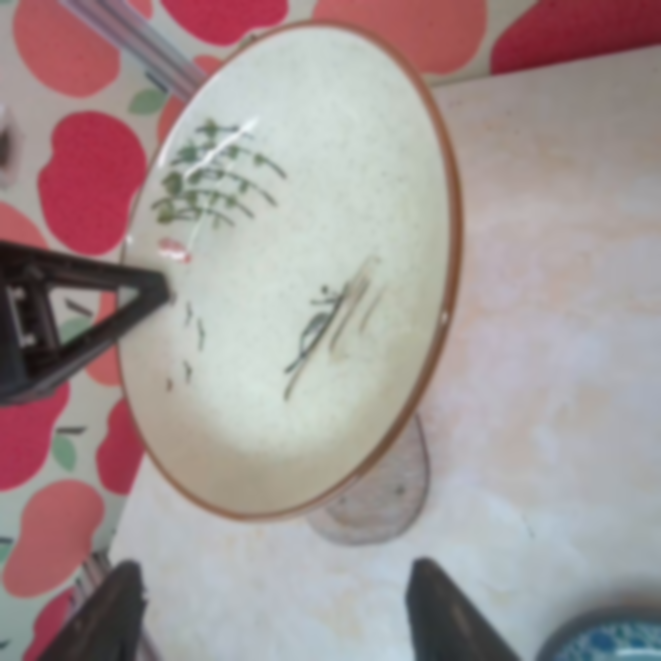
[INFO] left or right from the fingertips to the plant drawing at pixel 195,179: left
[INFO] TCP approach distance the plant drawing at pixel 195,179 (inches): 6.5
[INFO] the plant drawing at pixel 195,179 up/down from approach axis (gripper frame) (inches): 2.4 up
